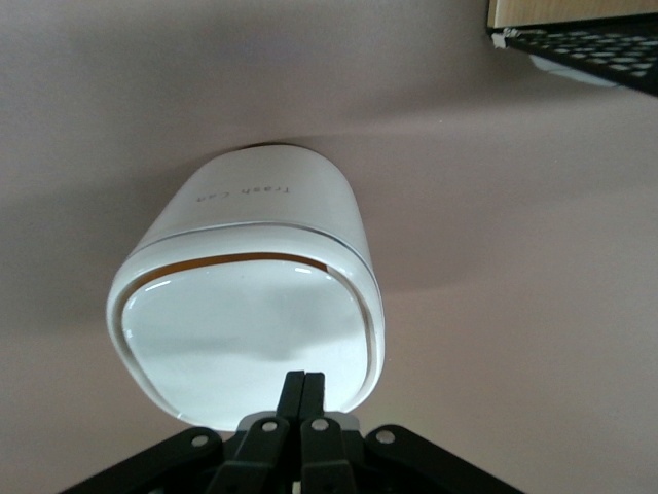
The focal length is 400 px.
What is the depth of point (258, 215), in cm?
17.7
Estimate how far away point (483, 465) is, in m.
0.536
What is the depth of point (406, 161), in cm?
29.1
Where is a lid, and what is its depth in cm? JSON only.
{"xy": [216, 328], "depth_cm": 18.4}
